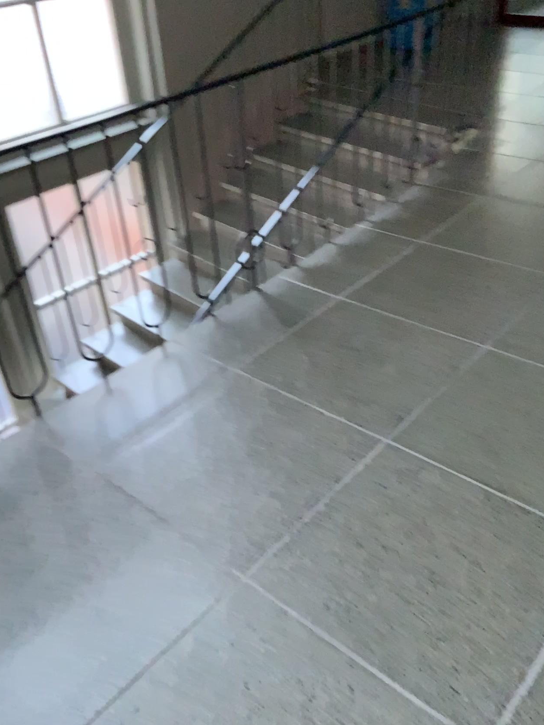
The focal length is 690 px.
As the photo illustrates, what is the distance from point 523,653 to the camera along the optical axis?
5.25 ft

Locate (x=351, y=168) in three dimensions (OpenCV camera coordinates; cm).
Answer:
(40, -97, 343)

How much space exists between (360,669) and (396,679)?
0.08 m

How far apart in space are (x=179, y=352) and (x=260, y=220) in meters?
0.70

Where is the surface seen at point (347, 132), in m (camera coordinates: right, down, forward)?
(0.37, -1.11, 3.30)

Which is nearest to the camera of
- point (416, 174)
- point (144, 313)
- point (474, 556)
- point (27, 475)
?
point (474, 556)

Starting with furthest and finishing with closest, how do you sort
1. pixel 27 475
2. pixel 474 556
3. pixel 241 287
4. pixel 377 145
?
pixel 377 145, pixel 241 287, pixel 27 475, pixel 474 556

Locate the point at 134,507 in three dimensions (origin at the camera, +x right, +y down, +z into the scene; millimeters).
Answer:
(-412, 436, 2078)

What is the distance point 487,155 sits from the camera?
4414 millimetres

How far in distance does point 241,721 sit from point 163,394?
1.26 m

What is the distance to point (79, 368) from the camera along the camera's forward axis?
2644mm

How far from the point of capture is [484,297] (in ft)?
9.68

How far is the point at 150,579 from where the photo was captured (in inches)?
73.1

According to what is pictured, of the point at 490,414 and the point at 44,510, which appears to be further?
the point at 490,414

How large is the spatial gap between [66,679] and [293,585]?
1.93 feet

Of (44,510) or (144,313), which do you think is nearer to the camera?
(44,510)

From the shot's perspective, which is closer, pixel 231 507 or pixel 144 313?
pixel 231 507

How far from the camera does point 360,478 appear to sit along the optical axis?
211 centimetres

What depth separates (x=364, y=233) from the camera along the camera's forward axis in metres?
3.56

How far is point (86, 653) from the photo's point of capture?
168cm

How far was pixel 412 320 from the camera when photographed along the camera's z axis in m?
2.84

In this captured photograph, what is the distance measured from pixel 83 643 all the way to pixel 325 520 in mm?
717

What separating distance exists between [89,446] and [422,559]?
115 cm
